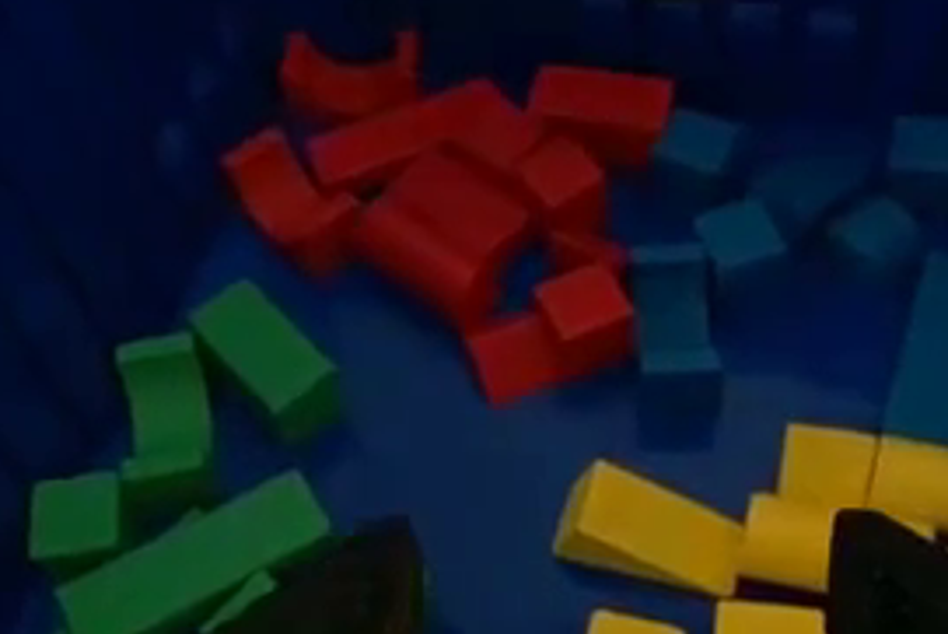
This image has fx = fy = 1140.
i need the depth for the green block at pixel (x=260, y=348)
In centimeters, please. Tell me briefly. From the lens, the green block at pixel (x=260, y=348) is about 42.9 cm away.
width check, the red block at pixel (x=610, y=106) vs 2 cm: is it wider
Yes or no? Yes.
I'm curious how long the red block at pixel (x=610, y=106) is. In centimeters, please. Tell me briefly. The span of the red block at pixel (x=610, y=106) along its longest direction is 5.8 cm.
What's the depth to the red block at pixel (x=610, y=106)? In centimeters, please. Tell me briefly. The camera is separated from the red block at pixel (x=610, y=106) by 47.5 cm.
